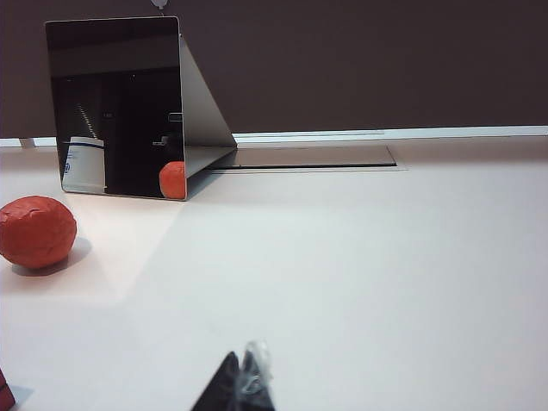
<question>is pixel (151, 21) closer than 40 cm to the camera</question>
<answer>no</answer>
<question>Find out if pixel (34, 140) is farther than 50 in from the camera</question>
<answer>no</answer>
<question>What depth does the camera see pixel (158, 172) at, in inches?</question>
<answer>21.4</answer>
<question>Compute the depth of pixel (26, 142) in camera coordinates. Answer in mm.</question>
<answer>777</answer>
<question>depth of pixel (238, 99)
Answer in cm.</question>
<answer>71.2</answer>
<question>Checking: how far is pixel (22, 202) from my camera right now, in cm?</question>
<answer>39.5</answer>
